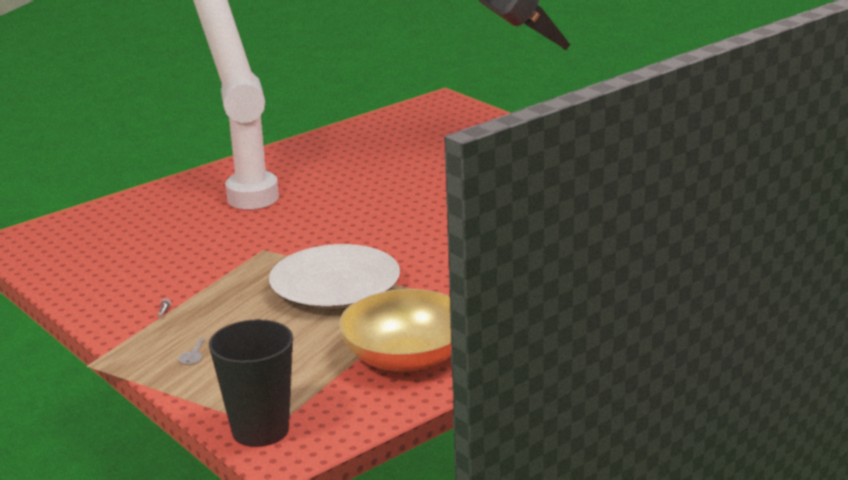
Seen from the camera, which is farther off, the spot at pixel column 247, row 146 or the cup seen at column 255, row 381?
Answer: The spot at pixel column 247, row 146.
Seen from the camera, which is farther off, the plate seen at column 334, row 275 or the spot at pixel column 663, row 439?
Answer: The plate seen at column 334, row 275.
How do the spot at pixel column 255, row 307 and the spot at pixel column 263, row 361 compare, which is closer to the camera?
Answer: The spot at pixel column 263, row 361.
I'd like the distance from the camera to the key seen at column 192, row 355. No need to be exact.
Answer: Around 1.6 m.
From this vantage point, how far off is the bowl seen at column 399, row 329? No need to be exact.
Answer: Around 1.7 m.
